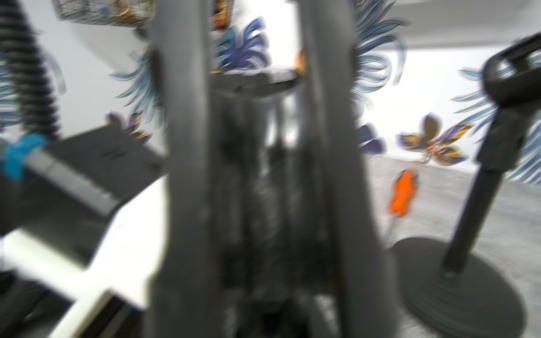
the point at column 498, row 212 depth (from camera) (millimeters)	337
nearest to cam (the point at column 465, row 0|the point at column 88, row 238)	point at column 88, row 238
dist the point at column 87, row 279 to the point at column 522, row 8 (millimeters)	627
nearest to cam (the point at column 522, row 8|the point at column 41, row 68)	point at column 41, row 68
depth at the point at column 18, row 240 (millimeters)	71
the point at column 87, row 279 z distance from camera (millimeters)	71
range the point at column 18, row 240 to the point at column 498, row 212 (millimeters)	509
